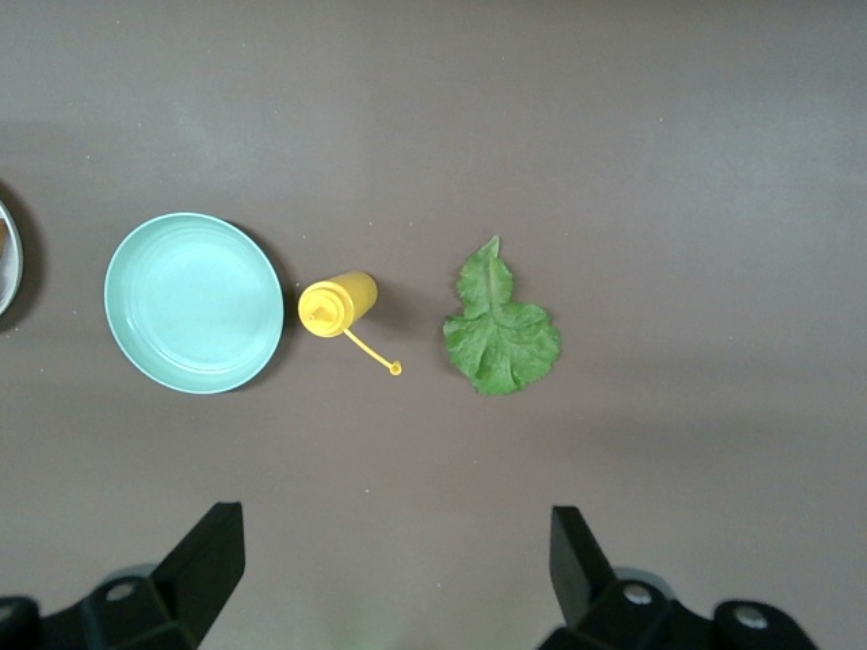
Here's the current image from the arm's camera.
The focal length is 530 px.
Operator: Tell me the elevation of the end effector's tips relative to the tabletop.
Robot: 422 mm
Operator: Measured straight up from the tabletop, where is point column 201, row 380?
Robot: 18 mm
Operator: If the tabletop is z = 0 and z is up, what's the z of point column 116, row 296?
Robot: 19 mm
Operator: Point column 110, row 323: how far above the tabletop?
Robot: 27 mm
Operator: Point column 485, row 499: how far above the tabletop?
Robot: 0 mm
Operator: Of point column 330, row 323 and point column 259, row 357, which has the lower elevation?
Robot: point column 259, row 357
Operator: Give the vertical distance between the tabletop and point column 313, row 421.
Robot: 0 mm
